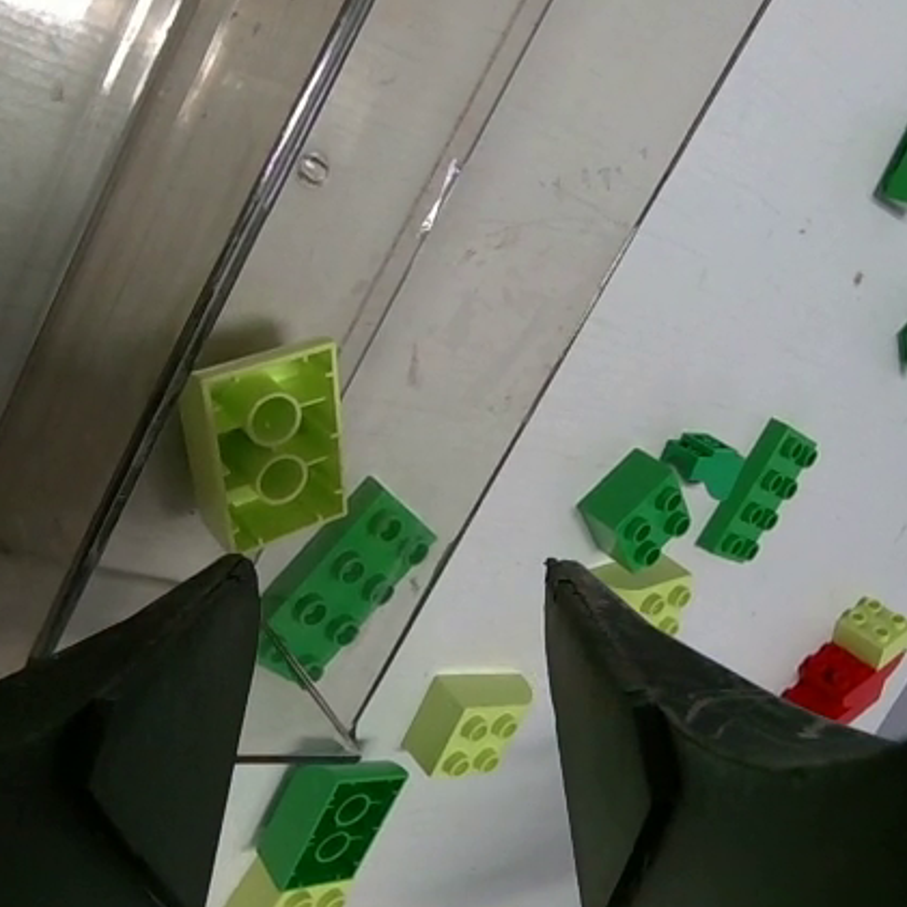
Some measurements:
Input: If a tool sweeps the green brick at (328, 813) rightward in the camera image, does the green brick at (328, 813) get closer to the pale yellow-green lego at (468, 720)?
A. yes
B. no
Output: A
Input: Which side of the pale yellow-green brick at (873, 634) is the midpoint between the pale yellow-green brick at (873, 634) and the pale yellow-green lego at (468, 720), right or left?
A. right
B. left
Output: B
Input: If the green brick at (328, 813) were moved to the other side of the pale yellow-green brick at (873, 634), which way would it travel in the picture, left or right?
A. right
B. left
Output: A
Input: If both were the same real size, which would look smaller in the photo: the pale yellow-green brick at (873, 634) or the green brick at (328, 813)?
A. the green brick
B. the pale yellow-green brick
Output: B
Input: Suppose a person claims the green brick at (328, 813) is closer to the lens than the pale yellow-green brick at (873, 634). Is that person wrong or right?
A. wrong
B. right
Output: B
Input: If each object's y is its pixel distance from the top edge of the image, which is nearer zero, the pale yellow-green brick at (873, 634) or the green brick at (328, 813)?
A. the green brick
B. the pale yellow-green brick
Output: B
